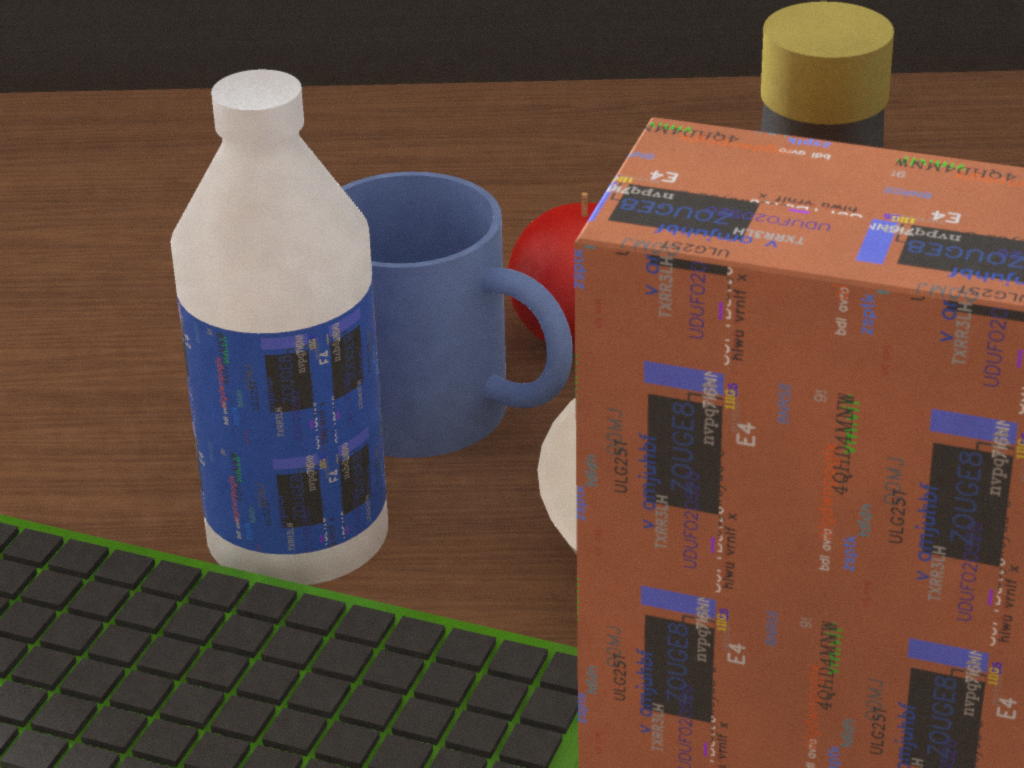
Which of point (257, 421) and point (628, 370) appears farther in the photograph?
point (257, 421)

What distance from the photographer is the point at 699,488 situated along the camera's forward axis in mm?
481

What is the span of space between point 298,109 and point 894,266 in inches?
14.14

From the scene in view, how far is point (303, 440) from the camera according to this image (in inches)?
31.81

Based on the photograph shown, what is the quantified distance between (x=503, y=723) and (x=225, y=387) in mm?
154

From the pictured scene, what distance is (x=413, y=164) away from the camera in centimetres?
111.0

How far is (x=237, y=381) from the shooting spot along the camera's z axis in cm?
79.5

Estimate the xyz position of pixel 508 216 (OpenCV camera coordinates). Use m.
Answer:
(-0.002, -0.078, 1.066)

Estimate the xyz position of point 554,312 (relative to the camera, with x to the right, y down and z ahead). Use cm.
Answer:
(1.6, -2.7, 87.0)

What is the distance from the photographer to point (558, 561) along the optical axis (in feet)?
2.796

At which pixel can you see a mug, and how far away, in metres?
(447, 313), 0.875 metres

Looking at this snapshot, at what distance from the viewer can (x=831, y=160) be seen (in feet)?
1.580

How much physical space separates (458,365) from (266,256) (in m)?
0.140

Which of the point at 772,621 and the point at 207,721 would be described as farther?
the point at 207,721

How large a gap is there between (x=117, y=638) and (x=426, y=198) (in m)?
0.232

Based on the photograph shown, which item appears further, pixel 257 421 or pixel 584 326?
pixel 257 421

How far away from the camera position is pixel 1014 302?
434mm

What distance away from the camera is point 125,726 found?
0.758 m
